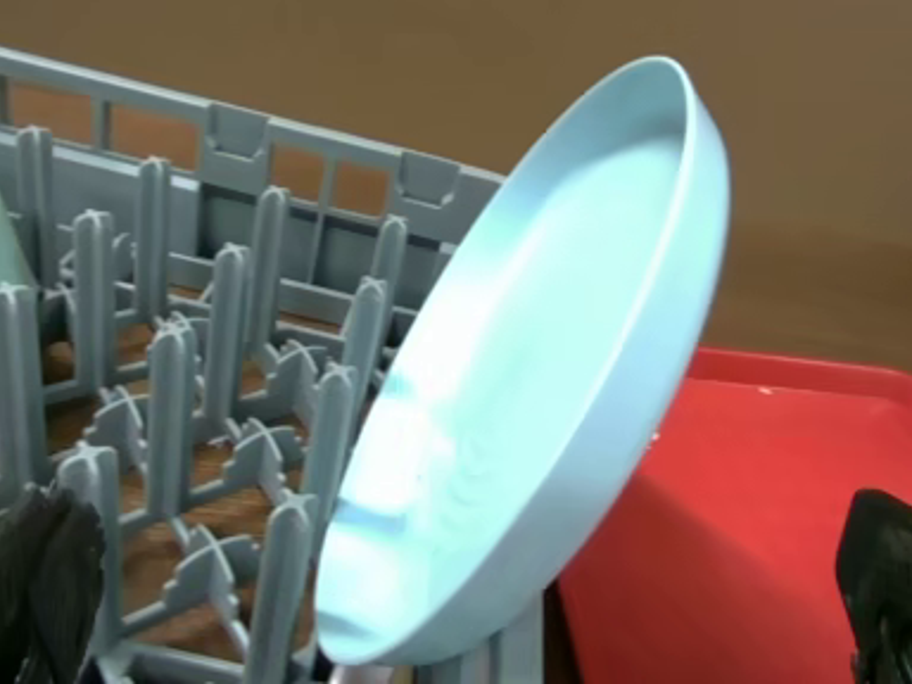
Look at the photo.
The grey rack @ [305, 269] — how far ahead of the fingertips along the approach axis? In cm, please. Leave out the unit.
30.7
Which way should the end effector shift to line up with the grey rack, left or right?
left
